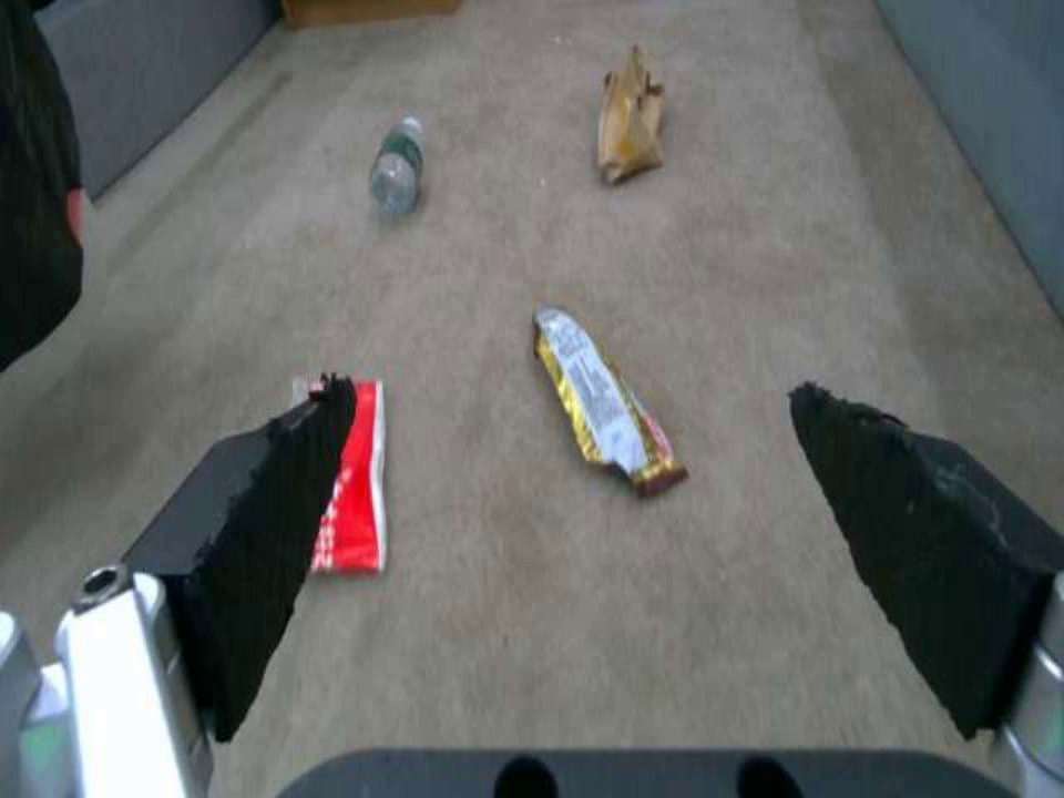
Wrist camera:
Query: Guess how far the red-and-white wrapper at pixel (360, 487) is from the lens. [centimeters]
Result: Around 44.4 centimeters.
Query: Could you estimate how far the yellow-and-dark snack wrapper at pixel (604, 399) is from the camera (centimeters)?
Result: Around 44.7 centimeters.
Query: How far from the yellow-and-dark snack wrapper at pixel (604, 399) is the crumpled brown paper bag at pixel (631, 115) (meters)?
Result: Around 0.357 meters.
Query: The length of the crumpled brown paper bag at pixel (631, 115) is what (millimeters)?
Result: Around 165 millimeters.
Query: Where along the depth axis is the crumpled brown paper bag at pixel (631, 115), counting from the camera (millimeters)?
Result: Around 674 millimeters.
